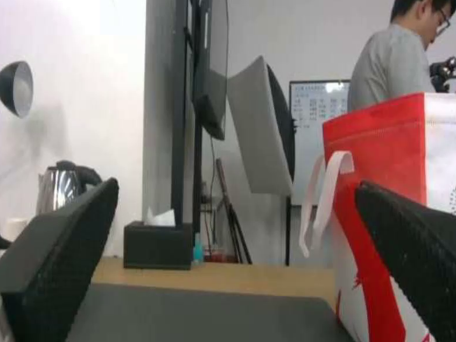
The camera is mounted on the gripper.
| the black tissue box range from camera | 848 mm. |
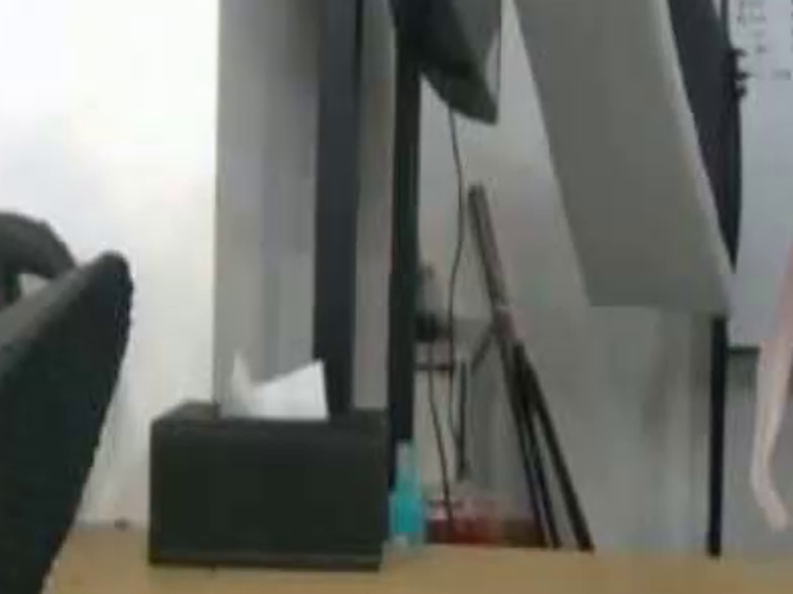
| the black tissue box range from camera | 848 mm. |
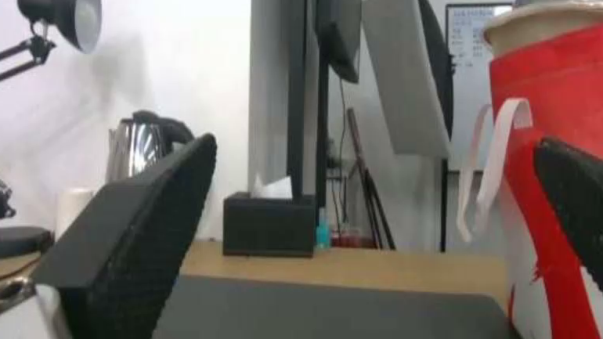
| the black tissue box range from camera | 848 mm. |
